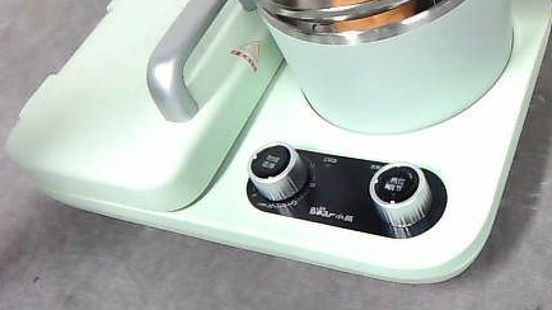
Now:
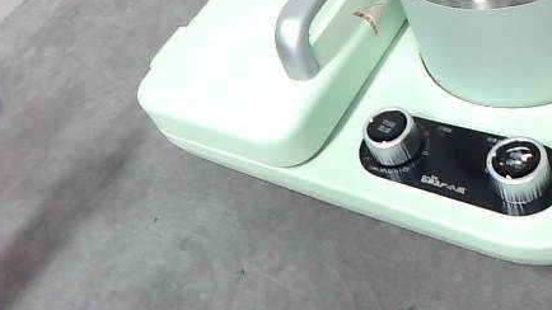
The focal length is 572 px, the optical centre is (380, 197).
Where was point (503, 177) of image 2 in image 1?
[386, 202]
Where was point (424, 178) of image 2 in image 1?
[312, 210]
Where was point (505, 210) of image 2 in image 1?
[392, 234]
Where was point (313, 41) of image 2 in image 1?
[189, 81]
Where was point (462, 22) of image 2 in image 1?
[336, 56]
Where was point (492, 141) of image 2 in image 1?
[375, 168]
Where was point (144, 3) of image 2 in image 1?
[13, 51]
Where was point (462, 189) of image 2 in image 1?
[350, 218]
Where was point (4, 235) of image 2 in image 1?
out of view
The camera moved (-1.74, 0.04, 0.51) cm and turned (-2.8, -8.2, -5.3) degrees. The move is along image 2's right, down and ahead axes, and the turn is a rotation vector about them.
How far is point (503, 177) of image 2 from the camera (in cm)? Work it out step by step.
Match in image 1: (386, 202)
Lens distortion: small
Without the rotation = (386, 202) rotated by (2.8, 8.2, 5.3) degrees = (469, 178)
Parallax in x = 469 - 503 = -34 px
Pixels from centre = 469 - 380 = 89 px
Depth = (focal length * move right - pixels from centre * move ahead) / parallax = (572 * (-1.74) - 89 * 0.51) / (-34) = (-995.28 - 45.39) / (-34) = -1040.67 / (-34) = 30.6 cm
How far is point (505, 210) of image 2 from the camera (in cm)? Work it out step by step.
Match in image 1: (392, 234)
Lens distortion: small
Without the rotation = (392, 234) rotated by (2.8, 8.2, 5.3) degrees = (472, 211)
Parallax in x = 472 - 505 = -33 px
Pixels from centre = 472 - 380 = 92 px
Depth = (focal length * move right - pixels from centre * move ahead) / parallax = (572 * (-1.74) - 92 * 0.51) / (-33) = (-995.28 - 46.92) / (-33) = -1042.2 / (-33) = 31.6 cm
